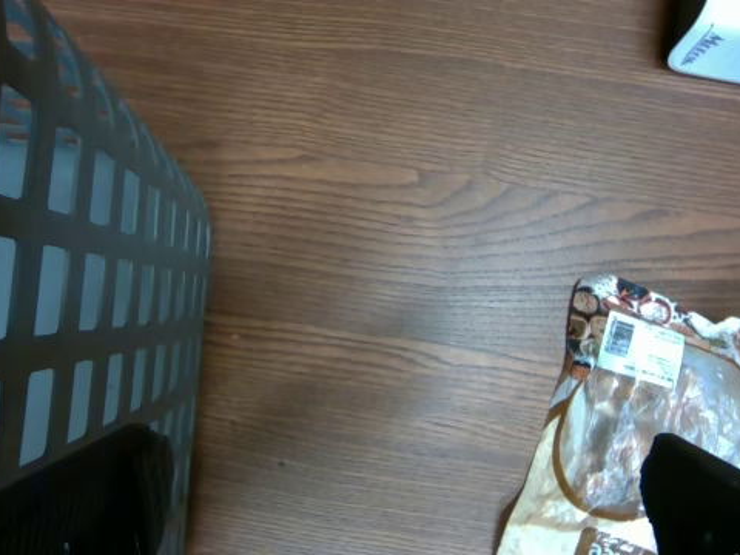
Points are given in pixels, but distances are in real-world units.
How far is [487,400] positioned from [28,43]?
31.6 cm

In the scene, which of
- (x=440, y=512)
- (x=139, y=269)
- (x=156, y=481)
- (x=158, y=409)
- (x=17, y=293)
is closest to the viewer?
(x=156, y=481)

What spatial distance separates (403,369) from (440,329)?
3.9cm

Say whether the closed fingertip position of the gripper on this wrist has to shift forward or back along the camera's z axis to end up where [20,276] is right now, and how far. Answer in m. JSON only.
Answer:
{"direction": "forward", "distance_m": 0.036}

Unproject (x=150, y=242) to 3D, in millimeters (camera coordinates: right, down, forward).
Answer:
(-96, -15, 226)

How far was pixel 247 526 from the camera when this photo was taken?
354 mm

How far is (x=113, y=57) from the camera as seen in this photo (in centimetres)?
37.8

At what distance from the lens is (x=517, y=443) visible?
1.148 ft

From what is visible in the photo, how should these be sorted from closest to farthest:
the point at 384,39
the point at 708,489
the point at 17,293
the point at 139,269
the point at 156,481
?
the point at 708,489 < the point at 156,481 < the point at 17,293 < the point at 139,269 < the point at 384,39

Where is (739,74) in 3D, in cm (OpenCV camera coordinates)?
(27.1, -14.9, 34.7)

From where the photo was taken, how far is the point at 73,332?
0.160 meters

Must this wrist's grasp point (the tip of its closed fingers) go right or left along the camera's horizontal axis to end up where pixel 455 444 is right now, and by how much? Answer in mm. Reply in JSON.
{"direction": "right", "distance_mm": 55}

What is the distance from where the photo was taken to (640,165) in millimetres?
359

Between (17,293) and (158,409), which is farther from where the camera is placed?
(158,409)

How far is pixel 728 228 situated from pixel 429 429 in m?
0.267

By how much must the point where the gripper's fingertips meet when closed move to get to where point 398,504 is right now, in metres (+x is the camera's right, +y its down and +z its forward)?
(0.015, 0.126, 0.256)

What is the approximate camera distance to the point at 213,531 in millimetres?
354

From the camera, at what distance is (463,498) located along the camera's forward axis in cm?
34.9

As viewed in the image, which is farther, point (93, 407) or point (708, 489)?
point (93, 407)

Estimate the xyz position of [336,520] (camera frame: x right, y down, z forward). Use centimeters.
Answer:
(-2.3, 17.0, 35.2)

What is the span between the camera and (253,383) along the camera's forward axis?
14.14 inches

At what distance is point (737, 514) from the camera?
6.7cm

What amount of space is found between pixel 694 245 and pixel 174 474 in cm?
38.4

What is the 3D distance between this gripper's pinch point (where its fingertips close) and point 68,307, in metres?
0.116

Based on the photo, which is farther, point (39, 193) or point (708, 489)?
point (39, 193)

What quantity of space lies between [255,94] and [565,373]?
30.2 cm

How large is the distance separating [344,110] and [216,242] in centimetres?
13.4
